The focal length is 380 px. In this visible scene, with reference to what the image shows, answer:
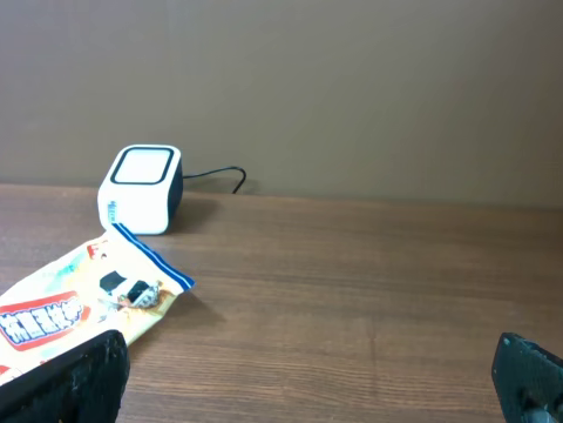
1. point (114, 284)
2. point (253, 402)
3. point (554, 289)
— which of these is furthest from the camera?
point (554, 289)

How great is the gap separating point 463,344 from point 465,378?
0.132 ft

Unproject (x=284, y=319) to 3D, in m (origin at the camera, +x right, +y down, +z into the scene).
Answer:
(0.004, 0.104, 0.372)

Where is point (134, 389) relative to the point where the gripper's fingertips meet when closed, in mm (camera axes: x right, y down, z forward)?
(-120, 103, 207)

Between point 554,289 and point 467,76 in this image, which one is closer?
point 554,289

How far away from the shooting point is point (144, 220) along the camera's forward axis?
19.86 inches

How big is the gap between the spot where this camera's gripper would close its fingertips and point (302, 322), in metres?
0.281

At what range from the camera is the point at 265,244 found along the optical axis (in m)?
0.496

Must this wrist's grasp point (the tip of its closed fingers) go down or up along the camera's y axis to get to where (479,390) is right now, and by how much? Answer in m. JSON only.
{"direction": "down", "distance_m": 0.109}

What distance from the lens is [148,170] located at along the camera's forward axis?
52.7cm

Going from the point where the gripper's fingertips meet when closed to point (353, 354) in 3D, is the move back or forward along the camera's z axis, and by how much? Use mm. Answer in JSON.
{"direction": "forward", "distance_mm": 236}

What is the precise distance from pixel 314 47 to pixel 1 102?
49.9cm

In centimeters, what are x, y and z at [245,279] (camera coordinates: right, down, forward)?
(-3.9, 7.5, 43.0)

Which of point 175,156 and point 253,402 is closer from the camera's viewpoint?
point 253,402

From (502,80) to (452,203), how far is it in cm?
20.2

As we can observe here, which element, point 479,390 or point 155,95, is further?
point 155,95

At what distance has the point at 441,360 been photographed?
322 mm

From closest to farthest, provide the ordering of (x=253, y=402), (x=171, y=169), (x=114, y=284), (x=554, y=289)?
(x=253, y=402), (x=114, y=284), (x=554, y=289), (x=171, y=169)

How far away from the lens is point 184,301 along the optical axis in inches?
15.54

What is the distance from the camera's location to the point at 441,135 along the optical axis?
0.577m

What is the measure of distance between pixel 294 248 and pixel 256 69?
0.273 metres

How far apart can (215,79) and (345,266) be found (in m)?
0.340

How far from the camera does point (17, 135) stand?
0.650 metres

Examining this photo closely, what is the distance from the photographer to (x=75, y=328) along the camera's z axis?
12.74 inches

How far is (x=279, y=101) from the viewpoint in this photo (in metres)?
0.582

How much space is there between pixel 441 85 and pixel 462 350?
0.387 meters

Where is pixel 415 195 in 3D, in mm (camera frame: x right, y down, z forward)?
(226, -27, 624)
